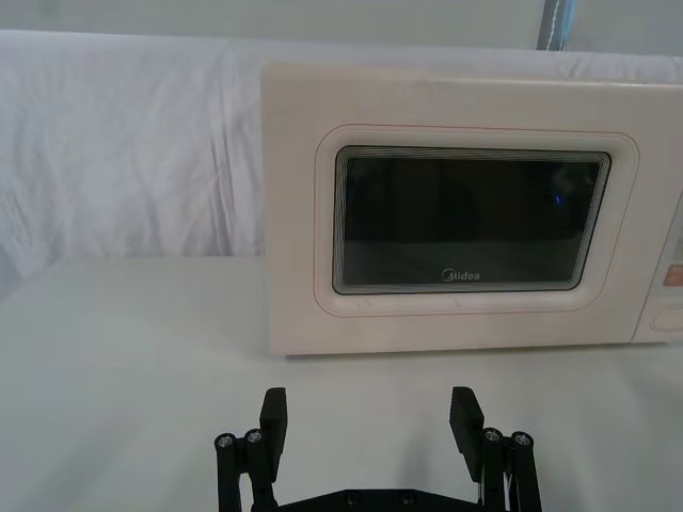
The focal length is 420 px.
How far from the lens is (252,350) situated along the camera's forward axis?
41.6 centimetres

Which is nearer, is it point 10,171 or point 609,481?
point 609,481

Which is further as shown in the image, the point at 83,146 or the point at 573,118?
the point at 83,146

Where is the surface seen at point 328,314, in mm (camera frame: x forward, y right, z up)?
(366, -14, -49)

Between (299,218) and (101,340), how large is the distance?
0.848ft

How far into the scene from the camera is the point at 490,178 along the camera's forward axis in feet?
1.119

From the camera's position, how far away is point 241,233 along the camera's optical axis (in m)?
0.689

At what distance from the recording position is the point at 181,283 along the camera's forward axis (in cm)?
54.9

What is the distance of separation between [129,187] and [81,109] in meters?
0.124

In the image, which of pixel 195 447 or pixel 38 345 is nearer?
pixel 195 447

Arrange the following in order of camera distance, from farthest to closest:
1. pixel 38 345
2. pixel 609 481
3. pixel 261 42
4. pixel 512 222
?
1. pixel 261 42
2. pixel 38 345
3. pixel 512 222
4. pixel 609 481

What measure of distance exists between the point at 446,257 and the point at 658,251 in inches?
7.73

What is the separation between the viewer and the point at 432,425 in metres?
0.327

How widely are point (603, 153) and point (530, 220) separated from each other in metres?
0.076

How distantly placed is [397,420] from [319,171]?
203 millimetres

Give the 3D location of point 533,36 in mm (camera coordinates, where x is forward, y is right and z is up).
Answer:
(868, 390, 457)

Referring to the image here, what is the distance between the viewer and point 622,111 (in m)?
0.326

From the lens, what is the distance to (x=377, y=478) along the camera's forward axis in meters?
0.284

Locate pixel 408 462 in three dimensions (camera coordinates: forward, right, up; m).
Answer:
(0.296, 0.045, -0.144)

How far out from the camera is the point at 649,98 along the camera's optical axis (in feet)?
1.064

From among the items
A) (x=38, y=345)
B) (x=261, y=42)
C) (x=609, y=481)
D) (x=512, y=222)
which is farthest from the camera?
(x=261, y=42)

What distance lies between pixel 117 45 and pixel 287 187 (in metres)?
0.456

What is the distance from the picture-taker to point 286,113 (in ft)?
0.976
